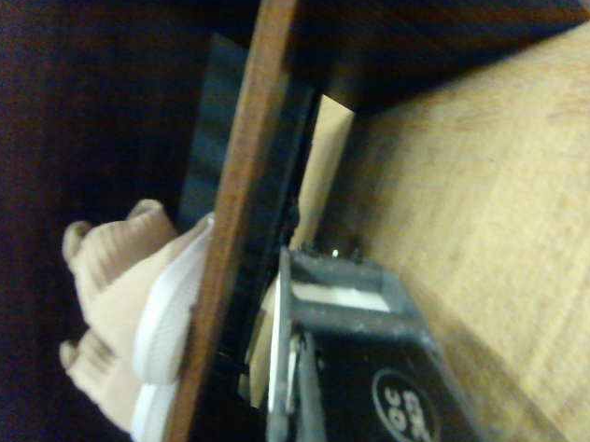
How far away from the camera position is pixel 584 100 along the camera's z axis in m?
0.105

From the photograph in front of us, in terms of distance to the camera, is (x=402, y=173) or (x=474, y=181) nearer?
(x=474, y=181)

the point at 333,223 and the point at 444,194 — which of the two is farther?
the point at 333,223

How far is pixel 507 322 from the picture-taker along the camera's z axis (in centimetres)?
11.4

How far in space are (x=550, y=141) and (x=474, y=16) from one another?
0.069m

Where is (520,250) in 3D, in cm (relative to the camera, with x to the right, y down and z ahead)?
(8.6, 1.1, 11.6)

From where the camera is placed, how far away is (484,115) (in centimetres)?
15.0

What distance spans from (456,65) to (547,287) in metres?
0.140

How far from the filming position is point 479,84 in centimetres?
15.9

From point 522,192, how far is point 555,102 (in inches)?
1.51

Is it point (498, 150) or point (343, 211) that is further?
point (343, 211)

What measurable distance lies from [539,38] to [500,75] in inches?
0.82

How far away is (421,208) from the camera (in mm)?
179

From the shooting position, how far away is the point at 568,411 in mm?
88

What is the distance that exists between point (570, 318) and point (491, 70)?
12.8cm

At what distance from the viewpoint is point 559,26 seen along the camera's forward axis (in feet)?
0.382

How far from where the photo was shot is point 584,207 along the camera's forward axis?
98 millimetres

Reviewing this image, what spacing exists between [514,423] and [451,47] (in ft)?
0.581

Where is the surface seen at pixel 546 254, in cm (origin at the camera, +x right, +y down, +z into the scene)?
(8.8, 1.1, 10.6)

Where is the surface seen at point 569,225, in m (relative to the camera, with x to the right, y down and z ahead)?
(0.093, 0.001, 0.101)

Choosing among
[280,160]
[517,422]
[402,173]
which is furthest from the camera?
[280,160]

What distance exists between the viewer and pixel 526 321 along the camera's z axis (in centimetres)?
10.7

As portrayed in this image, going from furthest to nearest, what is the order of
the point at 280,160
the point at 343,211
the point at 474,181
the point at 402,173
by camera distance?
the point at 280,160 > the point at 343,211 > the point at 402,173 > the point at 474,181
